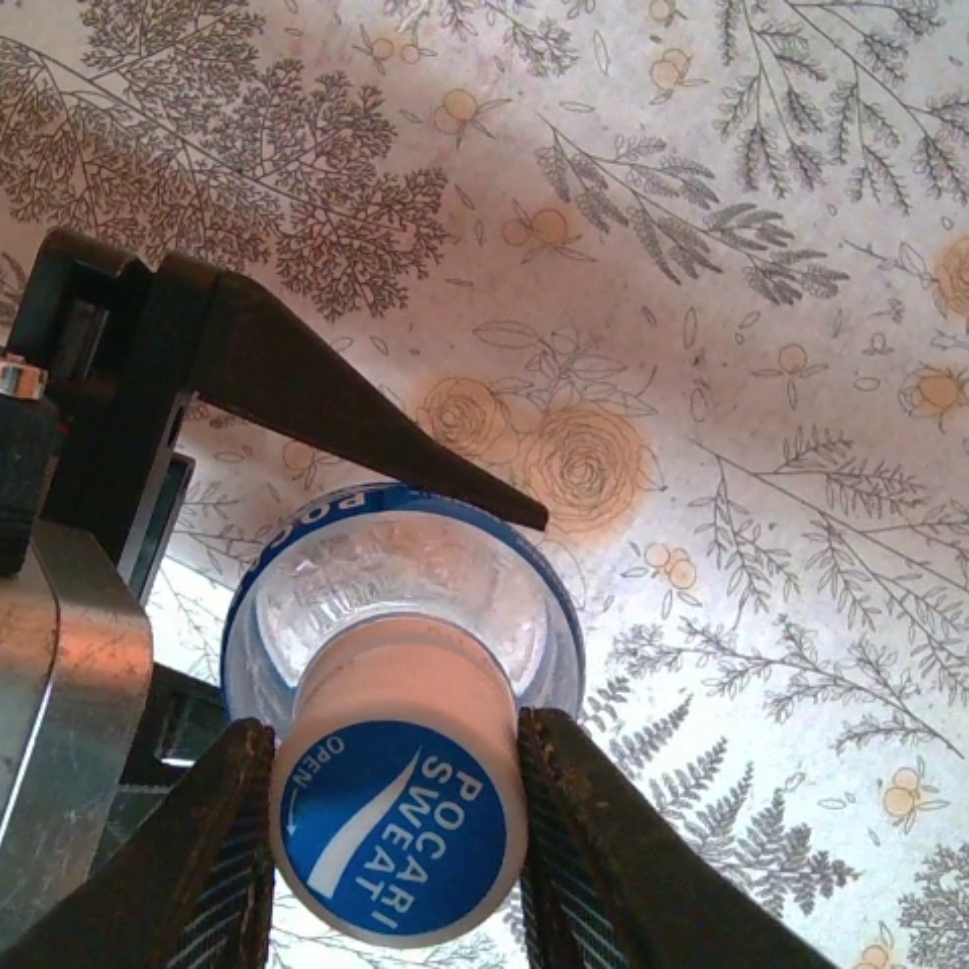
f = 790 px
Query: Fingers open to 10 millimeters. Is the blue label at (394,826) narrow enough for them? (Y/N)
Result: N
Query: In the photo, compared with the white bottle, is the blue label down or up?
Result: down
